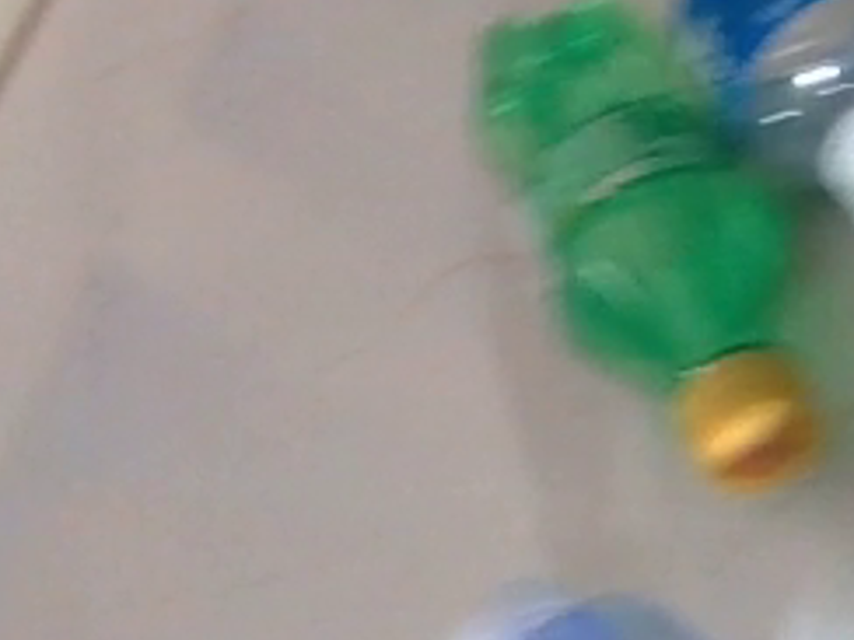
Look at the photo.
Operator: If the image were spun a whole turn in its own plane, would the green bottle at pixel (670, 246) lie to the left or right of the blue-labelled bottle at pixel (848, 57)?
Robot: Left
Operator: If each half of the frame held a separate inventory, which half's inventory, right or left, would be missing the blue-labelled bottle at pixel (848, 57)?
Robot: Left
